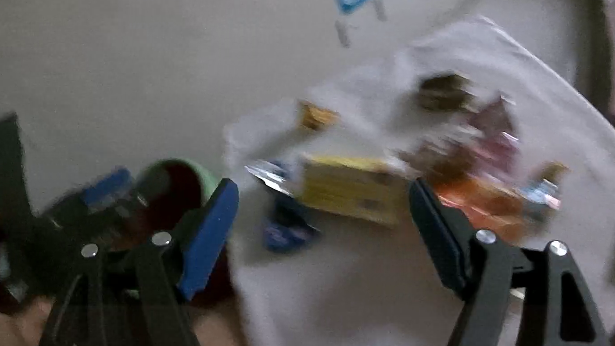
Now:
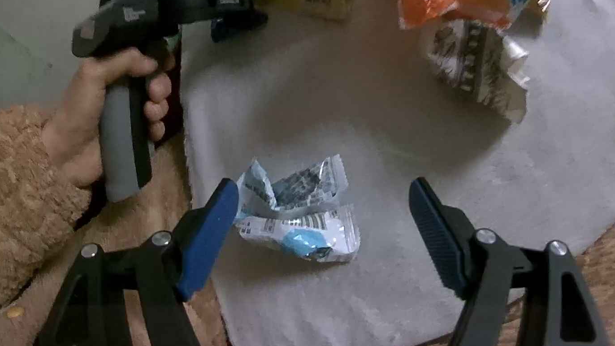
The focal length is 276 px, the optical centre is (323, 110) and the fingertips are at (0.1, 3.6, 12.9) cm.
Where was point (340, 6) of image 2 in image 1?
[387, 214]
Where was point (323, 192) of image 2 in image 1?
out of view
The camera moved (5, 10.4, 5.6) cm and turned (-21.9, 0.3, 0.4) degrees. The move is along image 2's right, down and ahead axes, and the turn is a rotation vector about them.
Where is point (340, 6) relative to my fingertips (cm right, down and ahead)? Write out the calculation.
Match in image 1: (387, 214)
Lens distortion: too large to triangulate
Depth by eye ≈ 22.6 cm
Right of the camera ≈ 1.4 cm
Down from the camera ≈ -9.0 cm
Offset = (right, down, depth) − fingertips = (1.4, -9.0, 22.6) − (0.1, 3.6, 12.9) = (1.3, -12.6, 9.7) cm
Between the fingers? no
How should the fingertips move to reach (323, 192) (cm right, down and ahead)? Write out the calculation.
Match in image 1: out of view, so can't triangulate
Depth by eye ≈ 18.4 cm
Right of the camera = (x − centre x) × depth ÷ focal length = (323 − 323) × 18.4 ÷ 276 = 0.0 cm
Down from the camera = (y − centre y) × depth ÷ focal length = (192 − 110) × 18.4 ÷ 276 = 5.5 cm
Offset = (right, down, depth) − fingertips = (0.0, 5.5, 18.4) − (0.1, 3.6, 12.9) = (-0.1, 1.9, 5.5) cm
Between the fingers? no
